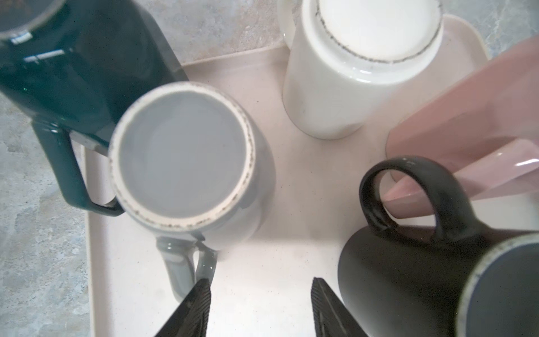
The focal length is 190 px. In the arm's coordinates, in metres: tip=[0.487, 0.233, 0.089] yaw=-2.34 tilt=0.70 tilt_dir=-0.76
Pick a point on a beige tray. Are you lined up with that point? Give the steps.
Beige tray: at (266, 270)
Spot straight below the gripper: (262, 261)
Offset right in the picture ≈ 0.003 m
Offset up in the picture ≈ -0.006 m
Picture right, in the arm's axes = (cos(yaw), sin(yaw)) = (cos(-2.34), sin(-2.34)) = (-0.696, -0.718)
Picture up, in the arm's axes = (-sin(yaw), cos(yaw)) = (0.718, -0.696)
Move = offset right × picture right + offset up × picture up = 0.003 × (-0.696, -0.718) + (-0.006) × (0.718, -0.696) = (-0.006, 0.002) m
Goal = tip + move = (0.487, 0.233) + (-0.006, 0.002) = (0.481, 0.235) m
Distance to move = √((-0.006)² + 0.002²) = 0.006 m
Lined up (within 0.02 m)? 0.006 < 0.02, so yes
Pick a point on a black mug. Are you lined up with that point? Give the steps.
Black mug: at (450, 280)
Spot straight below the gripper: (262, 261)
Offset right in the picture ≈ 0.074 m
Offset up in the picture ≈ 0.009 m (measured parallel to the ground, though from here the point appears below the landing spot)
Picture right, in the arm's axes = (cos(yaw), sin(yaw)) = (cos(-2.34), sin(-2.34)) = (-0.696, -0.718)
Picture up, in the arm's axes = (-sin(yaw), cos(yaw)) = (0.718, -0.696)
Move = offset right × picture right + offset up × picture up = 0.074 × (-0.696, -0.718) + 0.009 × (0.718, -0.696) = (-0.045, -0.059) m
Goal = tip + move = (0.487, 0.233) + (-0.045, -0.059) = (0.442, 0.174) m
Distance to move = √((-0.045)² + (-0.059)²) = 0.074 m
Lined up (within 0.02 m)? 0.074 ≥ 0.02, so no
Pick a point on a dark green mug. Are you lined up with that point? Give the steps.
Dark green mug: at (87, 53)
Spot straight below the gripper: (262, 261)
Offset right in the picture ≈ -0.072 m
Offset up in the picture ≈ 0.090 m
Picture right, in the arm's axes = (cos(yaw), sin(yaw)) = (cos(-2.34), sin(-2.34)) = (-0.696, -0.718)
Picture up, in the arm's axes = (-sin(yaw), cos(yaw)) = (0.718, -0.696)
Move = offset right × picture right + offset up × picture up = -0.072 × (-0.696, -0.718) + 0.090 × (0.718, -0.696) = (0.115, -0.011) m
Goal = tip + move = (0.487, 0.233) + (0.115, -0.011) = (0.602, 0.222) m
Distance to move = √(0.115² + (-0.011)²) = 0.116 m
Lined up (within 0.02 m)? 0.116 ≥ 0.02, so no
